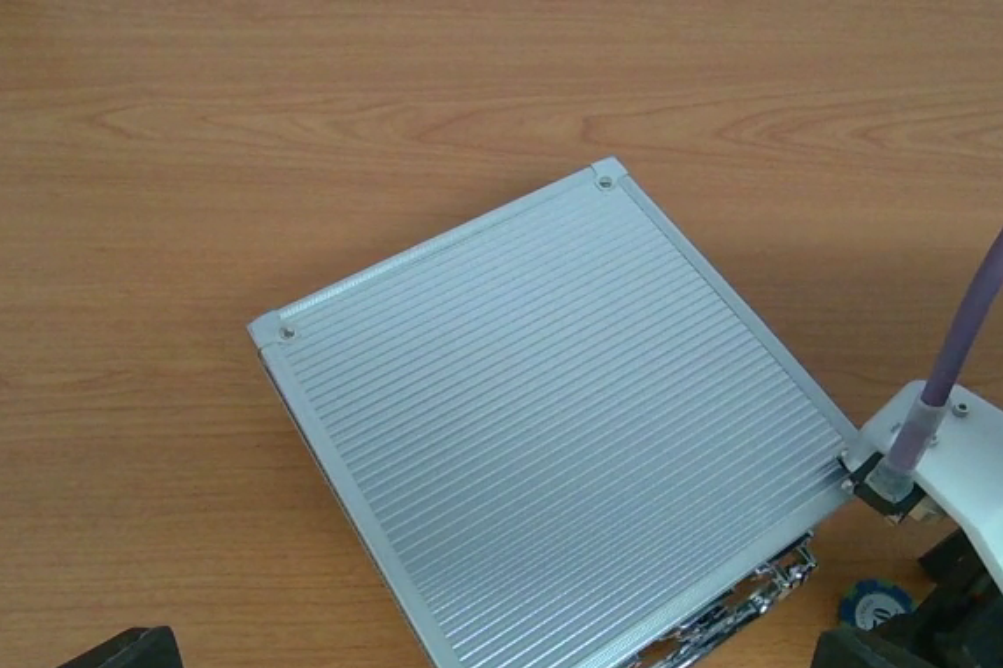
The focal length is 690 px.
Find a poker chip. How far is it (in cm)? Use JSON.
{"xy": [874, 600], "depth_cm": 32.9}
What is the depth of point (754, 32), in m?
0.49
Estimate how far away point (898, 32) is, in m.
0.50
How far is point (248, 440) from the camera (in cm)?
34.8
